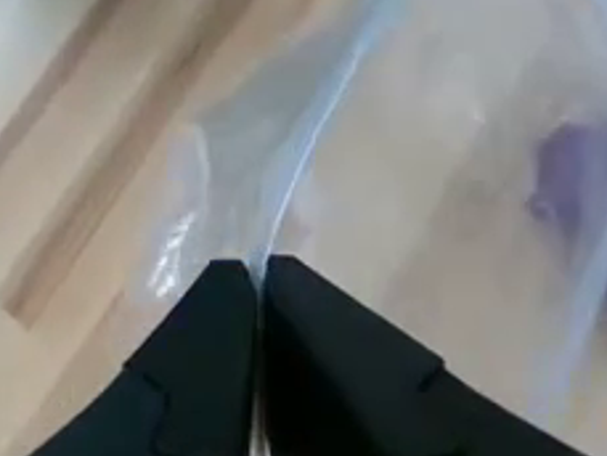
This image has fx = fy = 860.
From the camera, how far is the spot at [131, 176]? No need to be exact. ~288 mm
Which would the camera see as farther away: the spot at [205, 27] or the spot at [369, 261]? the spot at [205, 27]
What's the camera depth reading for the spot at [443, 340]? No need to be exact. ~237 mm
Which is the more distant of the spot at [64, 406] and the spot at [205, 449]? the spot at [64, 406]
How far is it from the spot at [205, 449] over to the spot at [64, 406]? No need to be exact. ~220 mm
What is the depth value of the spot at [316, 279]? No need to be exact. ~101 mm
Taking depth into account, what's the distance between the spot at [316, 279] and the spot at [369, 261]? No need to be exact. ~150 mm
